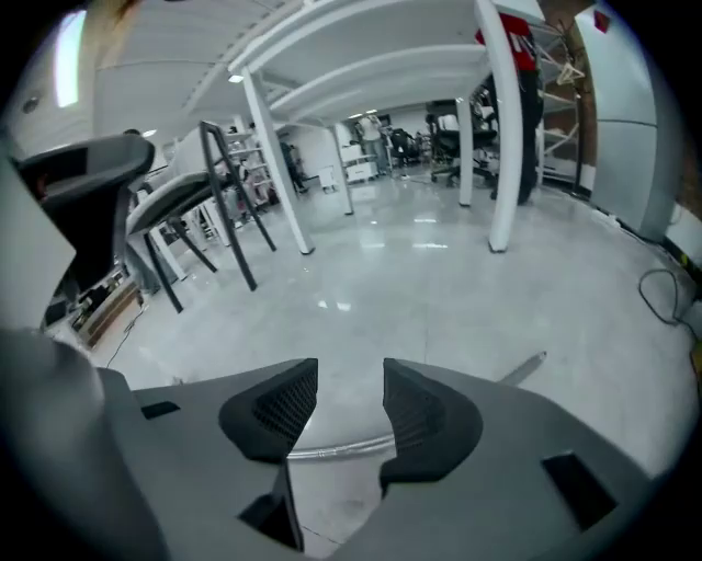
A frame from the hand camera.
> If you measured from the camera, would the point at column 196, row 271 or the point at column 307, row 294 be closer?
the point at column 307, row 294
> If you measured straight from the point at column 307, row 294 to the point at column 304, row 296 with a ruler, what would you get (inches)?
0.4 inches
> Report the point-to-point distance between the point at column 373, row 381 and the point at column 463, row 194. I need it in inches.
38.4 inches
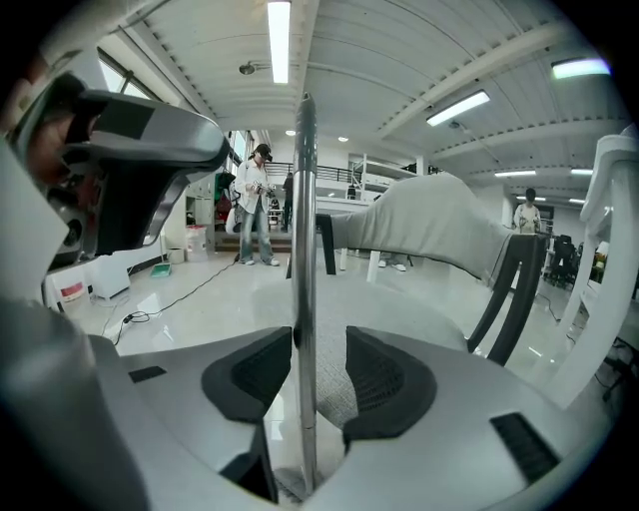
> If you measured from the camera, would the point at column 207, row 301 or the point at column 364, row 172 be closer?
the point at column 207, row 301
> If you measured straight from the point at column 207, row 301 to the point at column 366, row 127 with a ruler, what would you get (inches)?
168.7 inches
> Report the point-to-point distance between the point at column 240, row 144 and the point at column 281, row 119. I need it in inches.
127.4 inches
